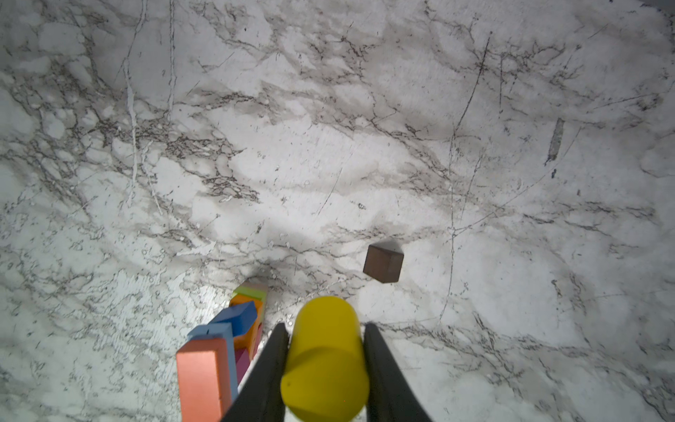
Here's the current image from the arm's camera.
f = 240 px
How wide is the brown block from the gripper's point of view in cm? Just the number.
3.7
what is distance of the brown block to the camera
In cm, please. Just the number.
23.8
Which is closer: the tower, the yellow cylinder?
yellow cylinder
